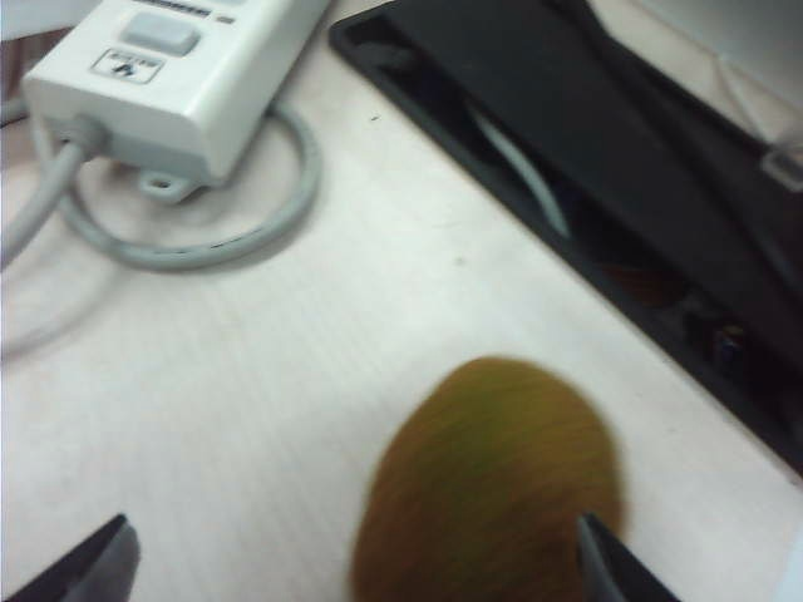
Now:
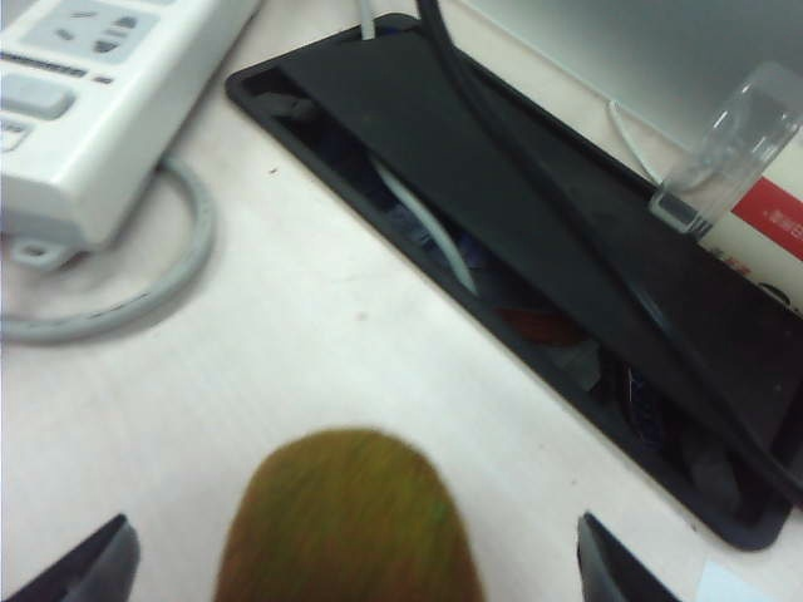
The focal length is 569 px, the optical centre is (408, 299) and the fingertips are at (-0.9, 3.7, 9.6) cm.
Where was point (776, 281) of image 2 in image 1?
out of view
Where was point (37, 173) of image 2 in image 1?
[170, 105]
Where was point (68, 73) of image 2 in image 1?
[193, 13]
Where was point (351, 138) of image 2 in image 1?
[452, 88]
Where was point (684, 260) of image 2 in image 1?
[795, 219]
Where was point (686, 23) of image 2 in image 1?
out of view
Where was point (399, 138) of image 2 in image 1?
[501, 88]
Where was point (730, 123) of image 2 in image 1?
out of view
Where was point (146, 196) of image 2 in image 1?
[256, 139]
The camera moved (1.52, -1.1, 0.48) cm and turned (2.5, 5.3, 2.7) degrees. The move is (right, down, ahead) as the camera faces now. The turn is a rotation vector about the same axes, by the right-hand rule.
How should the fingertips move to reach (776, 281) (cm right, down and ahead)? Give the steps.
Same point in image 1: out of view, so can't triangulate
Estimated depth: about 20.1 cm
Right of the camera = (x - centre x) * depth / focal length = (776 - 408) * 20.1 / 569 = 13.0 cm
Down from the camera = (y - centre y) * depth / focal length = (281 - 299) * 20.1 / 569 = -0.6 cm
From the fingertips = (right, down, depth) - fingertips = (13.0, -0.6, 20.1) - (-0.9, 3.7, 9.6) = (13.9, -4.3, 10.5) cm
Between the fingers? no
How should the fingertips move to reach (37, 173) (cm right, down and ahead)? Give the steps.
Same point in image 1: (170, 105)
Lens distortion: small
Corrected for the turn = (170, 105) rotated by (-2.5, -5.3, -2.7) degrees = (101, 137)
Shift in x = 101 - 37 = 64 px
Pixels from centre = 101 - 408 = -307 px
Depth = (focal length * move right - pixels from centre * move ahead) / shift = (569 * 1.52 - (-307) * 0.48) / 64 = (864.88 - (-147.36)) / 64 = 1012.24 / 64 = 15.8 cm
Right of the camera = (x - centre x) * depth / focal length = (37 - 408) * 15.8 / 569 = -10.3 cm
Down from the camera = (y - centre y) * depth / focal length = (173 - 299) * 15.8 / 569 = -3.5 cm
From the fingertips = (right, down, depth) - fingertips = (-10.3, -3.5, 15.8) - (-0.9, 3.7, 9.6) = (-9.4, -7.2, 6.2) cm
Between the fingers? no
